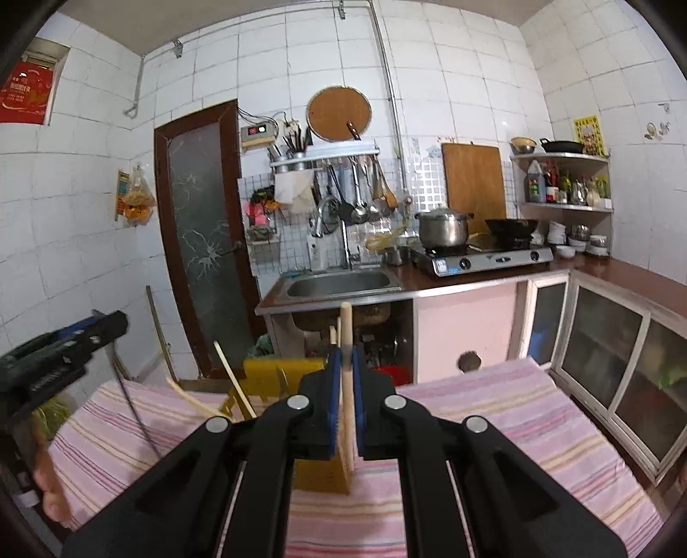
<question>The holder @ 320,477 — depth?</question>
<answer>25.0 centimeters</answer>
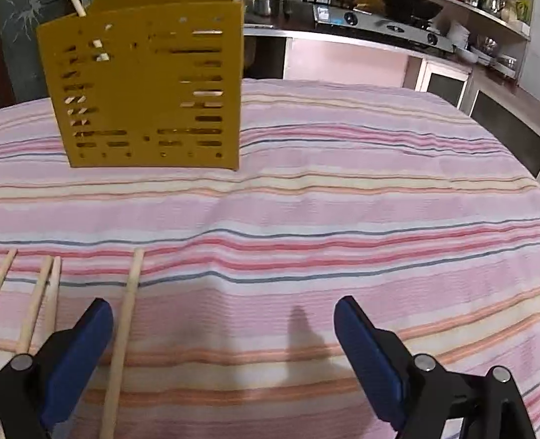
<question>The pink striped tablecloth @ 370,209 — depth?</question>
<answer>21.2 centimeters</answer>
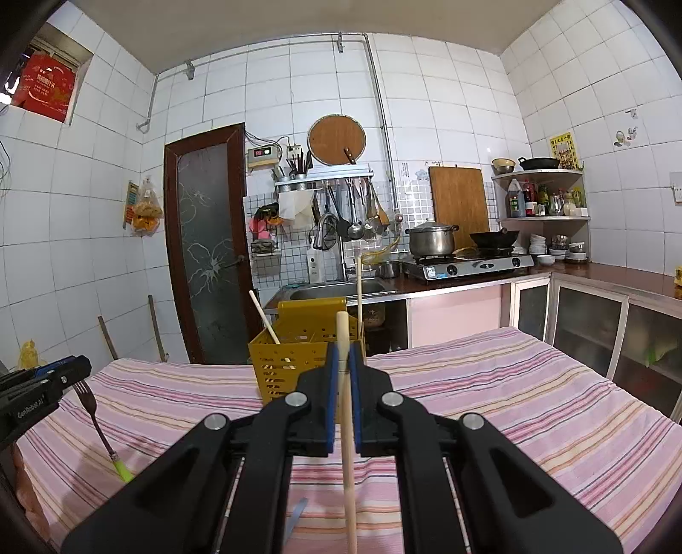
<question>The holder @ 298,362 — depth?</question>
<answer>32.0 centimeters</answer>
